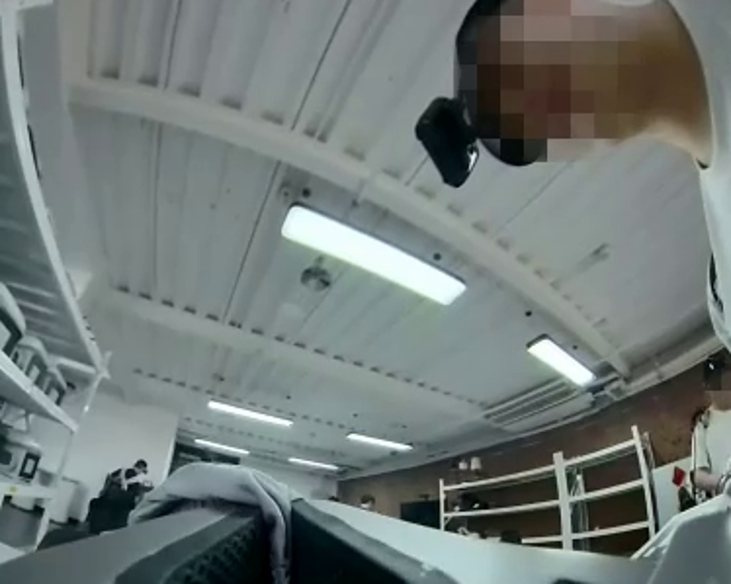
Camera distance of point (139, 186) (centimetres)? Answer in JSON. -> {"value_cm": 158.1}
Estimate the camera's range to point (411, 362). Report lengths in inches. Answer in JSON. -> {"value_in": 128.8}
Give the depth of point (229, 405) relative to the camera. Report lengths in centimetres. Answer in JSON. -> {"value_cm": 328.6}
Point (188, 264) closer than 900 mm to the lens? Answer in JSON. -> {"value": false}
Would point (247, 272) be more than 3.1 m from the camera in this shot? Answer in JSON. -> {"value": false}
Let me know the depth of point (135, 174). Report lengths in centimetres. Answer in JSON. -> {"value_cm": 152.1}
